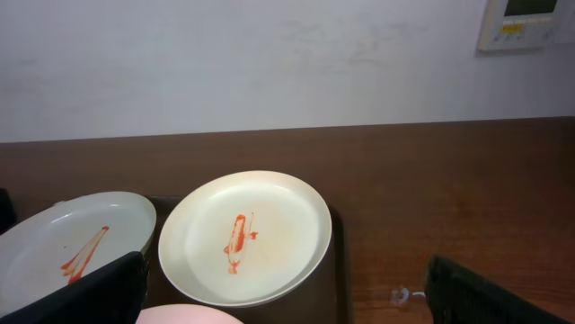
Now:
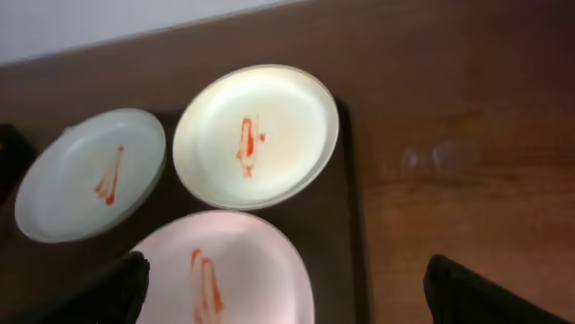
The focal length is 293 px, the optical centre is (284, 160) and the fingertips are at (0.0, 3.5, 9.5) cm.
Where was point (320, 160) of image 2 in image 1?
[310, 264]
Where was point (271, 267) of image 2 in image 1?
out of view
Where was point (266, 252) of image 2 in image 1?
out of view
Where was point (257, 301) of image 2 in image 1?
out of view
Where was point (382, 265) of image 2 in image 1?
out of view
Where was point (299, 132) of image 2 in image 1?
[291, 235]
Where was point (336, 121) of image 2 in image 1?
[329, 228]
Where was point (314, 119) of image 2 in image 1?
[308, 224]
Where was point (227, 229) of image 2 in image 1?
out of view
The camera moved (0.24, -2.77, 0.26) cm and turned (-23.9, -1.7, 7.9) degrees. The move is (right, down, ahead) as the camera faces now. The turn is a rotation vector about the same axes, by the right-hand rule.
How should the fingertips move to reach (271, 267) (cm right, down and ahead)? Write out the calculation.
Same point in image 1: out of view, so can't triangulate
Depth: about 25.4 cm
Right of the camera = (x - centre x) * depth / focal length = (271 - 284) * 25.4 / 293 = -1.1 cm
Down from the camera = (y - centre y) * depth / focal length = (267 - 160) * 25.4 / 293 = 9.3 cm
Offset = (right, down, depth) - fingertips = (-1.1, 9.3, 25.4) - (0.0, 3.5, 9.5) = (-1.1, 5.8, 15.9) cm
Between the fingers? no
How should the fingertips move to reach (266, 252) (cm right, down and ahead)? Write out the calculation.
Same point in image 1: out of view, so can't triangulate
Depth: about 25.9 cm
Right of the camera = (x - centre x) * depth / focal length = (266 - 284) * 25.9 / 293 = -1.6 cm
Down from the camera = (y - centre y) * depth / focal length = (252 - 160) * 25.9 / 293 = 8.1 cm
Offset = (right, down, depth) - fingertips = (-1.6, 8.1, 25.9) - (0.0, 3.5, 9.5) = (-1.6, 4.6, 16.4) cm
Between the fingers? no
